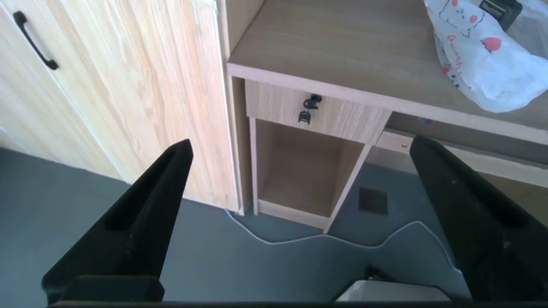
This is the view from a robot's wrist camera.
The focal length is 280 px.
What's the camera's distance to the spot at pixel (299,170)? 102.9 cm.
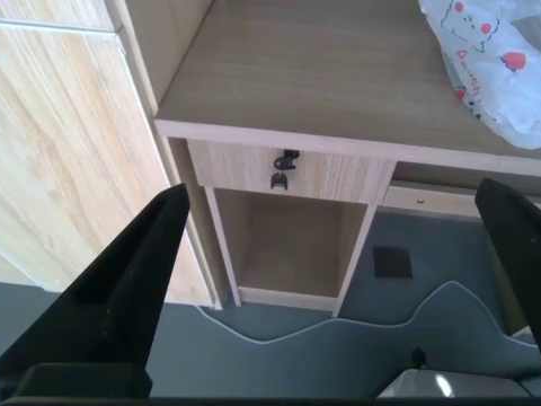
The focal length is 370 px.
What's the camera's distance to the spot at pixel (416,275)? 104.9 cm.
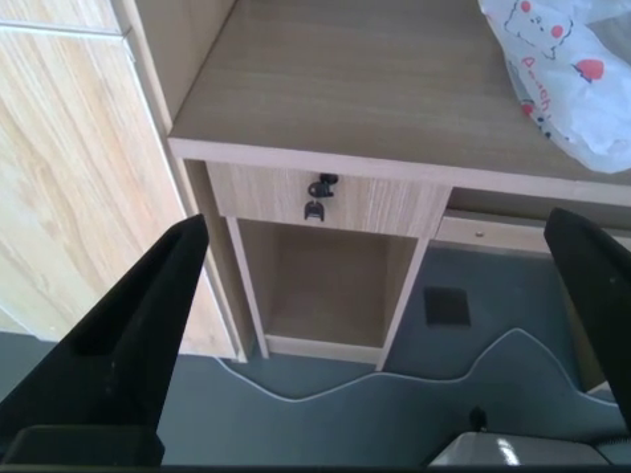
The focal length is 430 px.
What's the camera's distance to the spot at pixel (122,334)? 8.8 cm.
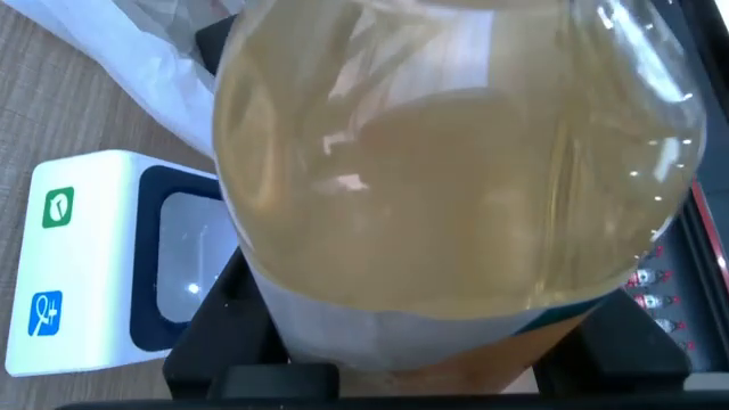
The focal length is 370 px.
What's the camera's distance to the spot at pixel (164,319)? 18.8 cm.
